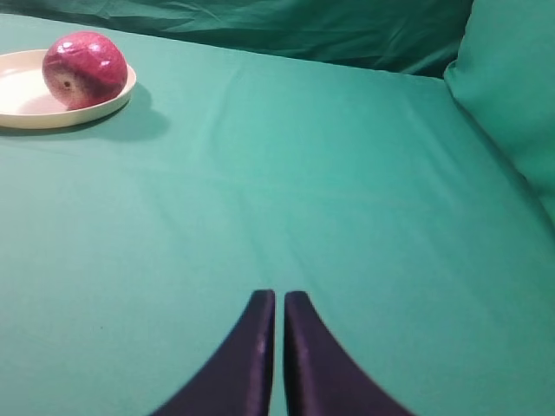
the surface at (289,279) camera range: 0.31 m
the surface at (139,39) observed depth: 0.68 m
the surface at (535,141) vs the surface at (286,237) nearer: The surface at (286,237)
